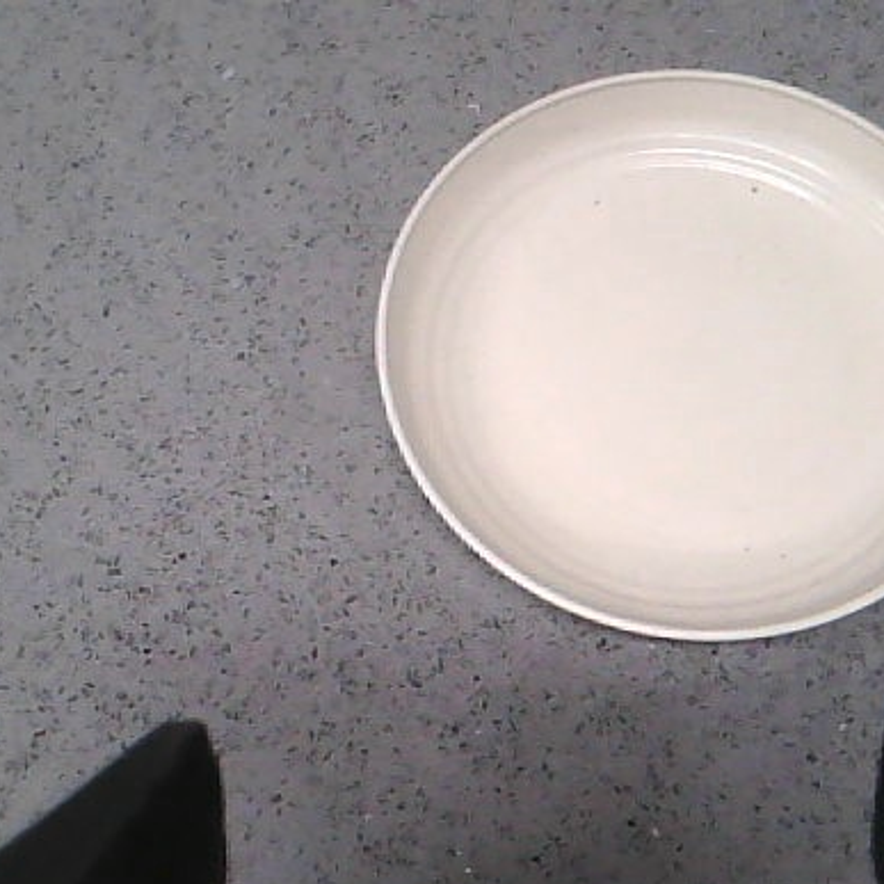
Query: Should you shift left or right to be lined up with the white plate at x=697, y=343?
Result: Right
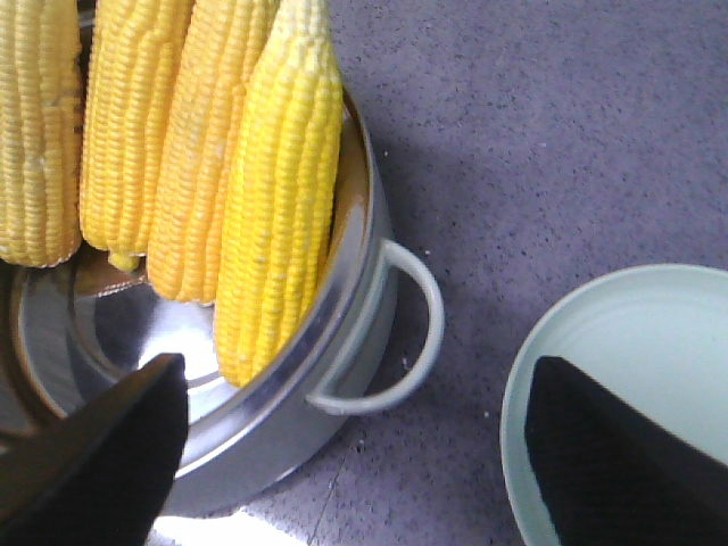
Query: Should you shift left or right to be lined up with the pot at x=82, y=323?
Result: Left
